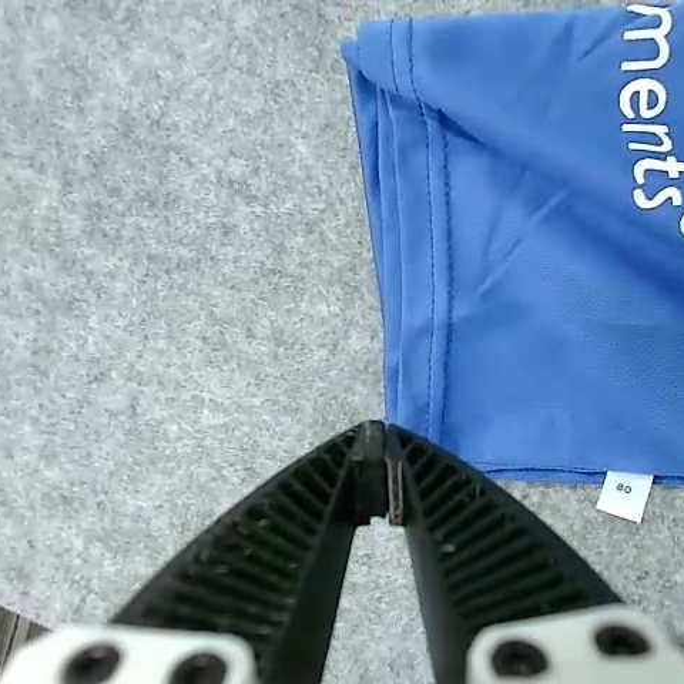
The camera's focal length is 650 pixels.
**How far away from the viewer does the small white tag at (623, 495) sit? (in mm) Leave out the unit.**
215

